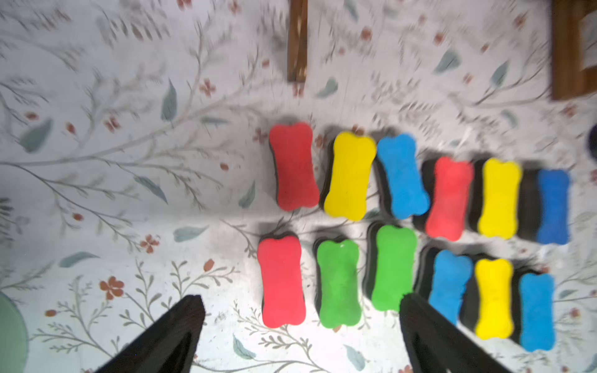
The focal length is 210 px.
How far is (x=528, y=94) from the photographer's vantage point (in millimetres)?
224

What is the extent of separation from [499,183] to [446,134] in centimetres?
6.3

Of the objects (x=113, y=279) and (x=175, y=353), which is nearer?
(x=175, y=353)

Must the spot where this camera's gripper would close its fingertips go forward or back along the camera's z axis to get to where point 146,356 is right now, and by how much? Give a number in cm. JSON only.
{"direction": "back", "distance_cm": 3.3}

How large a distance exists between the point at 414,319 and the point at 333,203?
0.106 meters

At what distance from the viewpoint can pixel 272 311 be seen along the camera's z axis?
6.99 inches

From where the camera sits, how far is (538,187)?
0.203 meters

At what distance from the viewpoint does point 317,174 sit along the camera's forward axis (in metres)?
0.200

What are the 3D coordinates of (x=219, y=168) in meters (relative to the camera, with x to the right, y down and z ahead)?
(-0.072, -0.016, 0.190)

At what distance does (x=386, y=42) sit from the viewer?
208 mm

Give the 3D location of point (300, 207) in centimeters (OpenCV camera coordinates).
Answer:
(0.2, 1.7, 17.9)

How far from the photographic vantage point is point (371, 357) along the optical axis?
0.206m

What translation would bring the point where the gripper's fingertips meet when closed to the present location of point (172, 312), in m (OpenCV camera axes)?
(-0.048, -0.005, -0.015)

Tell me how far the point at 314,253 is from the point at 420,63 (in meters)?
0.208

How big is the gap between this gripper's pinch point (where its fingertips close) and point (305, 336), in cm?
13.4

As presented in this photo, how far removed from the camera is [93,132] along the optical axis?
18.0cm

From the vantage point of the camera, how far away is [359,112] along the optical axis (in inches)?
8.06

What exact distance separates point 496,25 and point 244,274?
0.352 meters

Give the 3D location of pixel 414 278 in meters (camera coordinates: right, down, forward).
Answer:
(0.117, 0.086, 0.210)

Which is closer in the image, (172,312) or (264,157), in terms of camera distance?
(172,312)

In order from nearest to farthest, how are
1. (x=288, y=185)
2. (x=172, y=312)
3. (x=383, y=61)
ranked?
1. (x=172, y=312)
2. (x=288, y=185)
3. (x=383, y=61)

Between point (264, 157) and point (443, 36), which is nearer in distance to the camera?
point (264, 157)

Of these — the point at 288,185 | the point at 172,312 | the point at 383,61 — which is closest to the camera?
the point at 172,312

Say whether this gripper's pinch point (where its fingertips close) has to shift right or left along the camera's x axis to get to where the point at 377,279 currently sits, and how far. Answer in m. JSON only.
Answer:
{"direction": "right", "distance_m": 0.071}

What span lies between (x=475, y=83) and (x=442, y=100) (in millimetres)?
41

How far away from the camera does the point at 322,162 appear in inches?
7.89
